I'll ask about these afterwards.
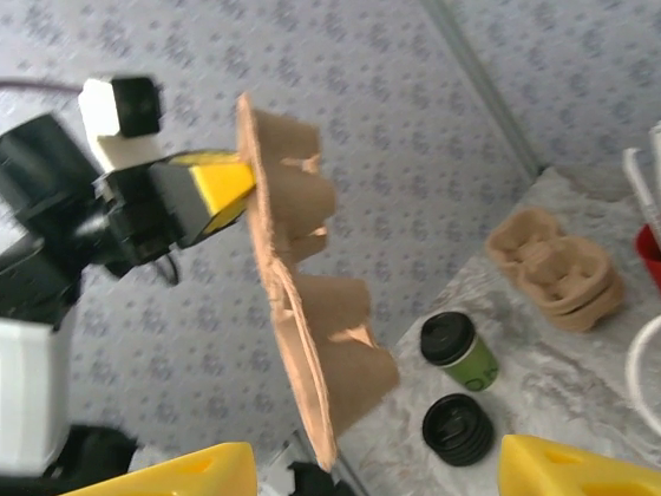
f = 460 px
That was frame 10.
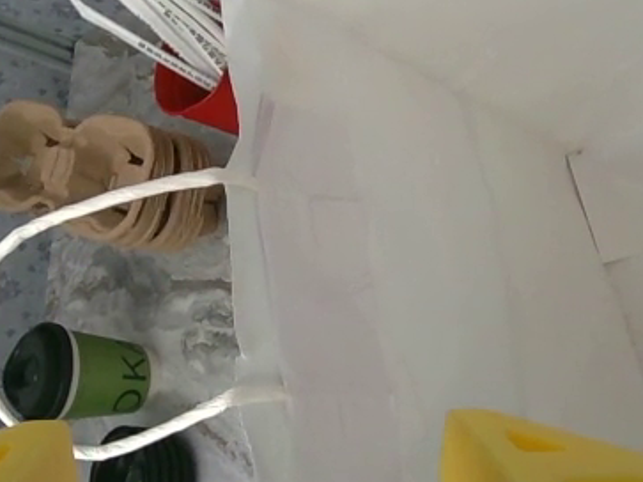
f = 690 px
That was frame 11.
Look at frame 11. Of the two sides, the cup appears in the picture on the left.
